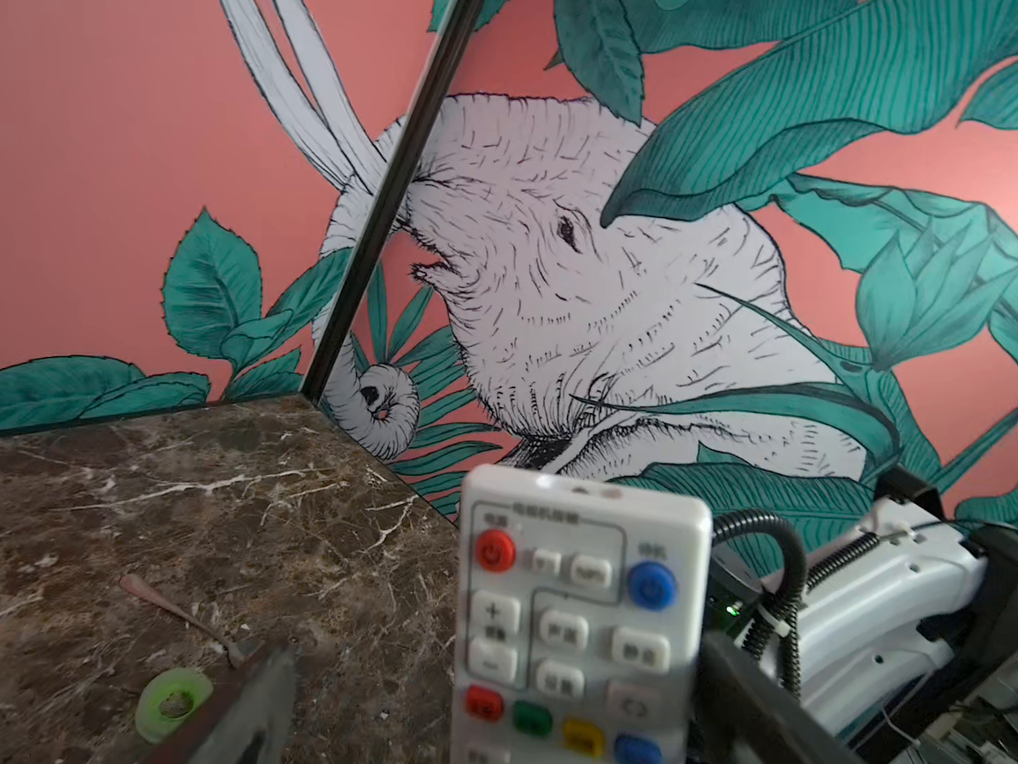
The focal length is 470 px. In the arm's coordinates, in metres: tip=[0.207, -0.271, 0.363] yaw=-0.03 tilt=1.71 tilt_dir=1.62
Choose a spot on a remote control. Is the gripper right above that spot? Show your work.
Remote control: pixel (581, 558)
Where the gripper would land: (486, 662)
Offset right in the image ≈ 0.005 m
Offset up in the image ≈ -0.001 m
Image right, in the arm's axes = (cos(yaw), sin(yaw)) = (cos(-0.03), sin(-0.03)) = (1.000, -0.030)
Image up, in the arm's axes = (-sin(yaw), cos(yaw)) = (0.030, 1.000)
Move = offset right × image right + offset up × image up = 0.005 × (1.000, -0.030) + (-0.001) × (0.030, 1.000) = (0.005, -0.001) m
New position = tip + move = (0.207, -0.271) + (0.005, -0.001) = (0.212, -0.272) m
Distance to move = √(0.005² + (-0.001)²) = 0.005 m
Lined up (within 0.02 m)? 0.005 < 0.02, so yes
